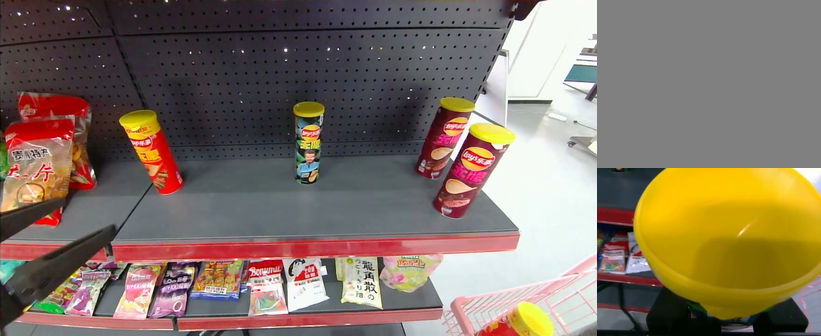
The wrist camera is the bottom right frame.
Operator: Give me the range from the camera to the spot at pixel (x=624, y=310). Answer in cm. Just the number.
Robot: 99.3
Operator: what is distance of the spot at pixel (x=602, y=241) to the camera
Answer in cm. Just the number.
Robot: 75.4
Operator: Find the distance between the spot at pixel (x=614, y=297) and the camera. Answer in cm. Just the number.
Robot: 101.6
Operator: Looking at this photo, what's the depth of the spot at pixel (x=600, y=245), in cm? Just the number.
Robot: 74.4
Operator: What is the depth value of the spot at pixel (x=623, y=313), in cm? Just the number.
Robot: 103.2
